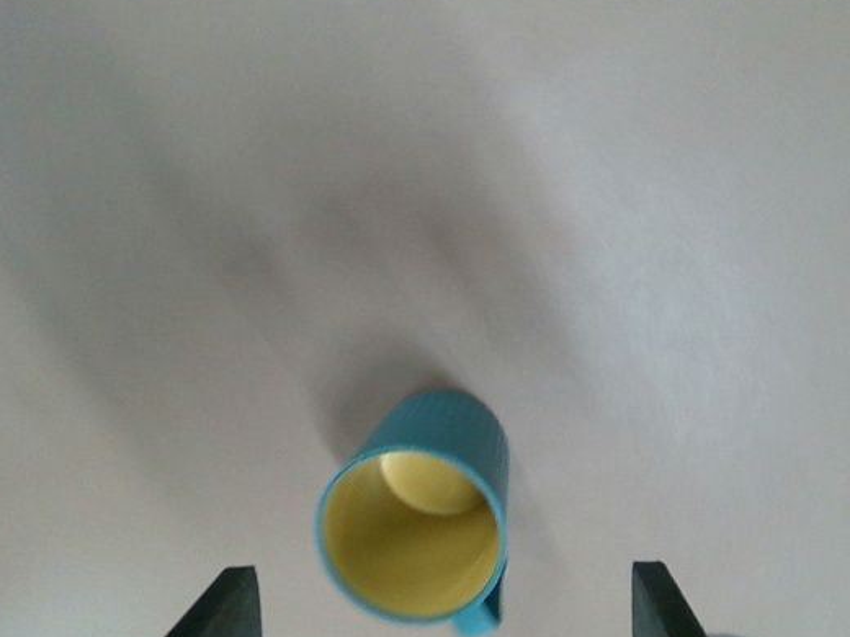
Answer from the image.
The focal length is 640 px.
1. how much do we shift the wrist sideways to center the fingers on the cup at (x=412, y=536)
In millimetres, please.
25 millimetres to the left.
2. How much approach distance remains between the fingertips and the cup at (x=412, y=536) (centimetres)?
14.6 centimetres.
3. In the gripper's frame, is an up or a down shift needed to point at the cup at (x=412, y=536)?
Down.
